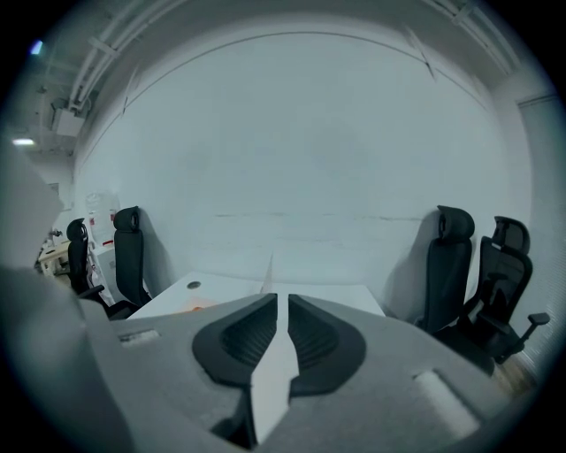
the spot at pixel (302, 188) depth estimate (m) ... 0.528
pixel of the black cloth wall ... no black cloth wall in view
the pale bare wall located at (291, 159) camera range (m) ... 0.513
